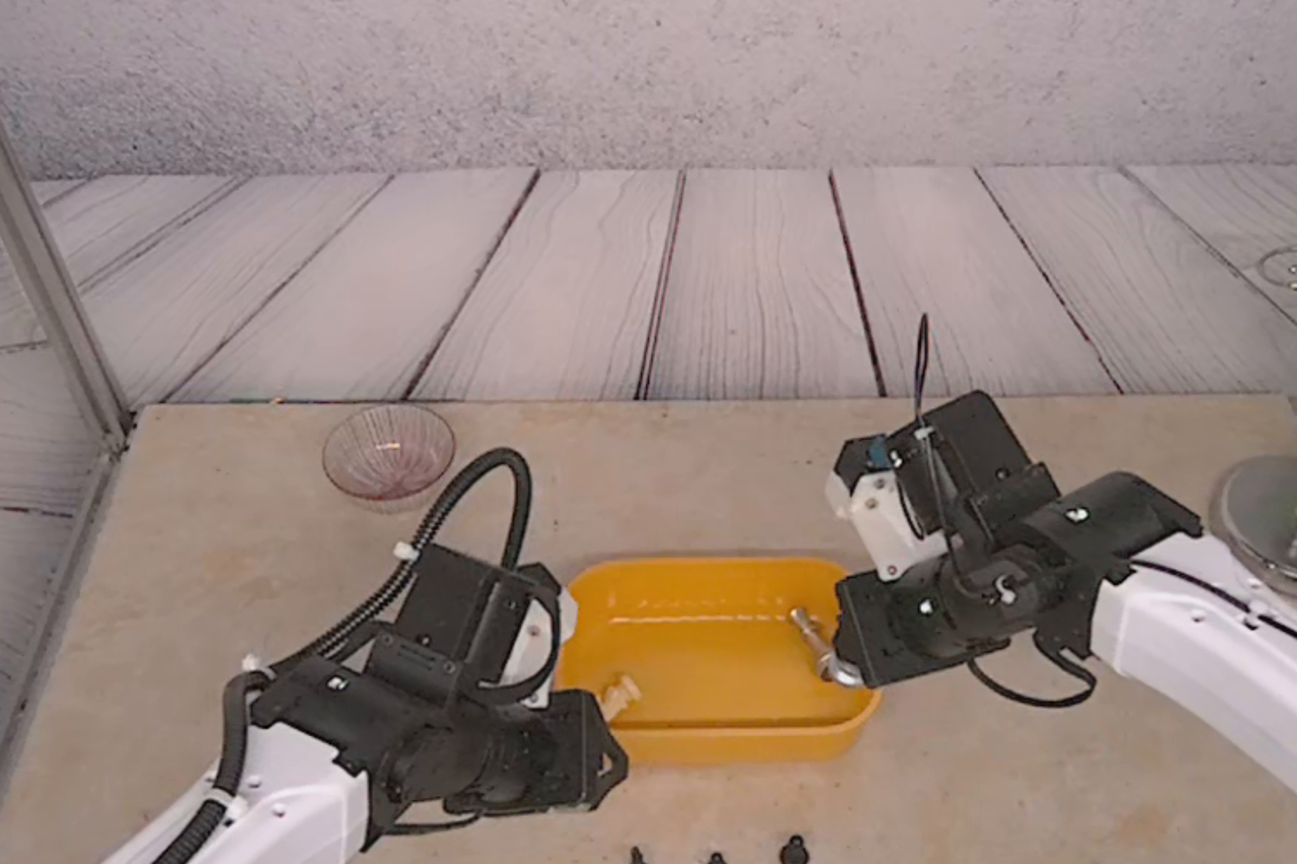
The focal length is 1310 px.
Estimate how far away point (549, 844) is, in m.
0.954
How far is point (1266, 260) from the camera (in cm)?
96.9
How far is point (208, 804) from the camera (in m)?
0.523
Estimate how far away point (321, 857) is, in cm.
56.3
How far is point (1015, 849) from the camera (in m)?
0.953
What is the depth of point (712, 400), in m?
1.265
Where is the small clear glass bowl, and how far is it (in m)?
(387, 456), 1.183 m
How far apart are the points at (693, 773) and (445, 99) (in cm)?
56.0
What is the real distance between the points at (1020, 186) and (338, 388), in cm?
65.5
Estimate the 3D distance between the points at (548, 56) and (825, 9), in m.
0.213
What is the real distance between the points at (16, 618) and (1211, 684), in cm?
96.0
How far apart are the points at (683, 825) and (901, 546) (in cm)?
31.3
